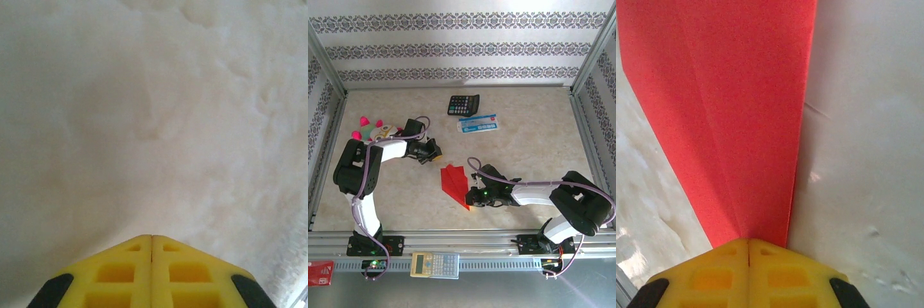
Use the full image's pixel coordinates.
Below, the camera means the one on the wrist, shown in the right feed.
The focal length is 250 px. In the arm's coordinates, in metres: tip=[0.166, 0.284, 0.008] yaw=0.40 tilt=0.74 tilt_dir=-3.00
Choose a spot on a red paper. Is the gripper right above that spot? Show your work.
Red paper: at (735, 115)
Where the gripper would land: (752, 249)
Error right in the image ≈ -0.006 m
Error up in the image ≈ 0.050 m
Image right, in the arm's axes = (cos(yaw), sin(yaw)) = (cos(0.40), sin(0.40)) = (0.921, 0.389)
Image up, in the arm's axes = (-sin(yaw), cos(yaw)) = (-0.389, 0.921)
Move = error right × image right + error up × image up = -0.006 × (0.921, 0.389) + 0.050 × (-0.389, 0.921) = (-0.025, 0.044) m
New position = tip + move = (0.166, 0.284) + (-0.025, 0.044) = (0.141, 0.328) m
Length of the move = √((-0.025)² + 0.044²) = 0.051 m
Lined up (within 0.02 m)? 0.051 ≥ 0.02, so no
